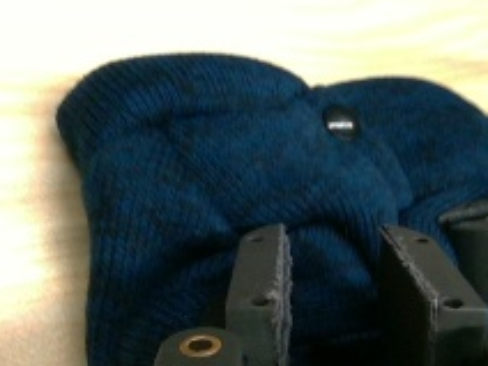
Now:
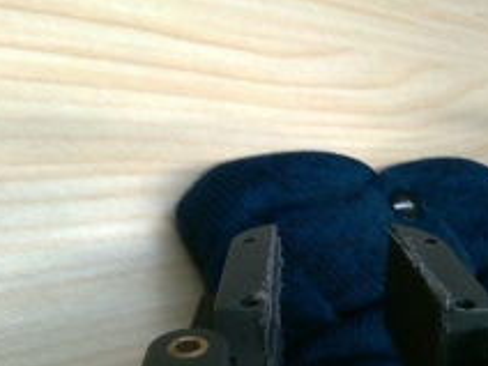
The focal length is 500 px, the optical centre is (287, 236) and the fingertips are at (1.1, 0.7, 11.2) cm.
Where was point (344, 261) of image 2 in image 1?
[251, 177]
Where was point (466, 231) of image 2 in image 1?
[408, 155]
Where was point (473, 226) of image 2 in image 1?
[416, 149]
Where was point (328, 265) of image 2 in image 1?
[230, 181]
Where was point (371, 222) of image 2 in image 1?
[293, 136]
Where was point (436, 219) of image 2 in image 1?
[375, 141]
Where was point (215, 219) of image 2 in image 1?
[93, 123]
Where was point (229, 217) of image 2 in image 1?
[110, 121]
